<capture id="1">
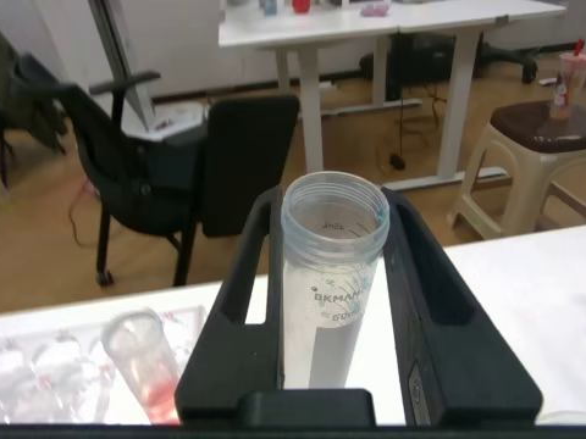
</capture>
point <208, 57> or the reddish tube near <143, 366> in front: reddish tube near <143, 366>
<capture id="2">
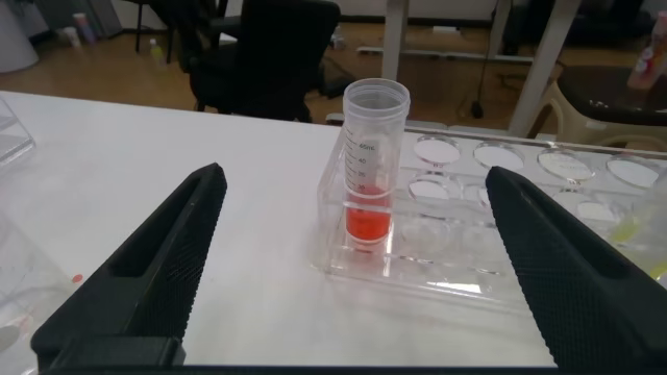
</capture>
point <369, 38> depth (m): 2.59
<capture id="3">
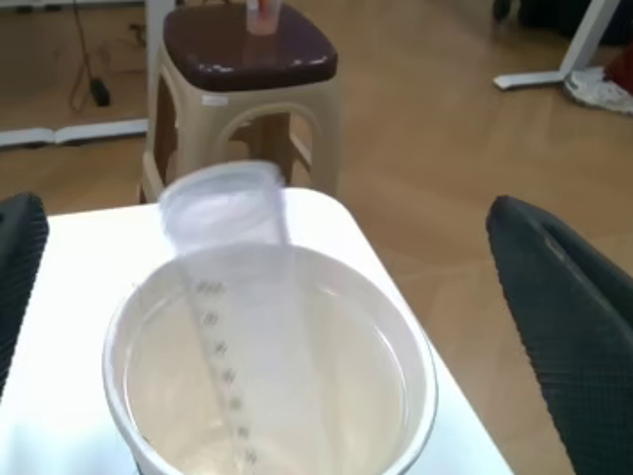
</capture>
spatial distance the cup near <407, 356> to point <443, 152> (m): 1.64
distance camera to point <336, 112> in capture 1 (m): 2.51
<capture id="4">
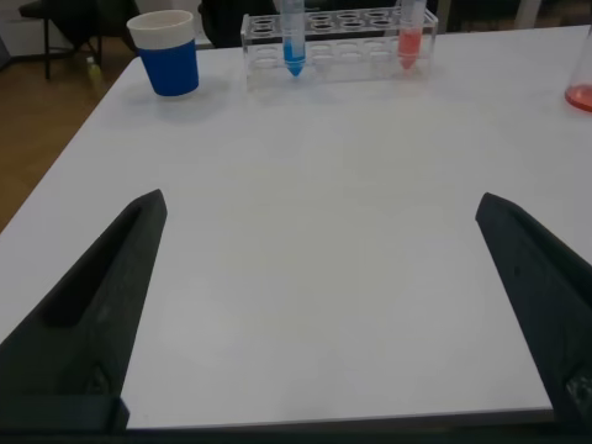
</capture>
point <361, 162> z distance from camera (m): 0.39
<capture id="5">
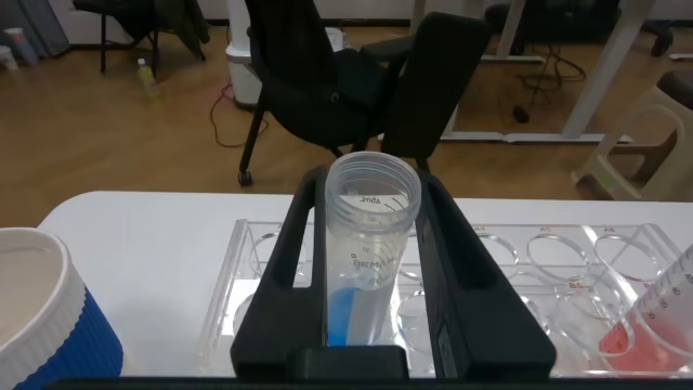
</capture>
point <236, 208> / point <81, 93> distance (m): 2.23
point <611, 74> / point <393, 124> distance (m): 1.16
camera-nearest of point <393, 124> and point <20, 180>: point <393, 124>
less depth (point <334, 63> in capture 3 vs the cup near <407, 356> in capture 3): cup near <407, 356> in capture 3
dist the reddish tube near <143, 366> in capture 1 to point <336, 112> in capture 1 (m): 2.45
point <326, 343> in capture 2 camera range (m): 0.19
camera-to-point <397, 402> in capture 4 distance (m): 0.22
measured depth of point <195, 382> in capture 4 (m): 0.23
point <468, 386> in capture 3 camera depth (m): 1.14
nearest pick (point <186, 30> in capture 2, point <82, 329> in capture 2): point <82, 329> in capture 2
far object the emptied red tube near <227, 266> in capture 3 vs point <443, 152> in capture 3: point <443, 152> in capture 3
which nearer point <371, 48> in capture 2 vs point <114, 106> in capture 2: point <114, 106> in capture 2
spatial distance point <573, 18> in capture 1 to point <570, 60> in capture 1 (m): 2.69
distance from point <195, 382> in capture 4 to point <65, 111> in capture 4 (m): 2.33
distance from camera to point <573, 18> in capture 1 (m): 3.04
